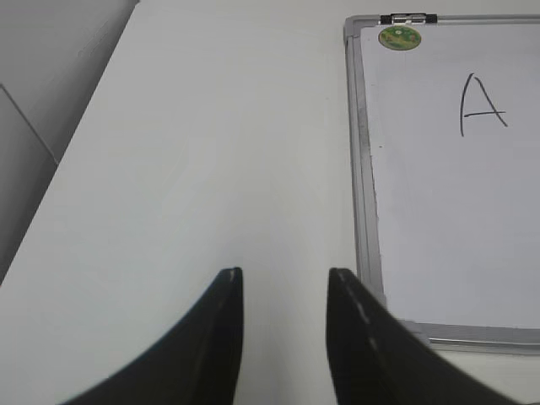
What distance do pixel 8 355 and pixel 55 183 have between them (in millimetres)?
181

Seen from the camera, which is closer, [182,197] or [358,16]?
[182,197]

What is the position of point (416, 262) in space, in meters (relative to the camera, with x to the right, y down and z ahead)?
(0.128, 0.065, 0.366)

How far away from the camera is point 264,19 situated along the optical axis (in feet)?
2.020

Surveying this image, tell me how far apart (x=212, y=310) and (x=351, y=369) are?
3.3cm

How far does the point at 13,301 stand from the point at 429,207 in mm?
389

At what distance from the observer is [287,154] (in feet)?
1.487

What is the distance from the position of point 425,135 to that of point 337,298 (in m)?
0.392

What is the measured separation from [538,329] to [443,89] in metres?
0.282

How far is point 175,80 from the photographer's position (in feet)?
1.787

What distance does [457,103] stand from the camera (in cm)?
47.9

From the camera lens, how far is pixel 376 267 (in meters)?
0.367

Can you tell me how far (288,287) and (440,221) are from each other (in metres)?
0.155

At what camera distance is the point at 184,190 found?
434 mm

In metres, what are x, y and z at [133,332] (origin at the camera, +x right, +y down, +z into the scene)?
(-0.113, 0.119, 0.347)

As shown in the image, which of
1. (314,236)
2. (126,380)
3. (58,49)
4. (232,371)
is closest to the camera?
(126,380)

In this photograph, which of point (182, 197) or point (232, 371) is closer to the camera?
point (232, 371)

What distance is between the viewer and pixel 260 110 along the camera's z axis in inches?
19.65

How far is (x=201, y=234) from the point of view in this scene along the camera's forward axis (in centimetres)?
40.0

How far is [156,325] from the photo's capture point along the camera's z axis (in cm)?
34.9

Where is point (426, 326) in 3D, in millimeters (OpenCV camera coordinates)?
(125, 110, 334)

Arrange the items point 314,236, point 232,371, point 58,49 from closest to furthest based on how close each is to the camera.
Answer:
point 232,371
point 314,236
point 58,49

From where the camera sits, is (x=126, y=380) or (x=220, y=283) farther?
(x=220, y=283)
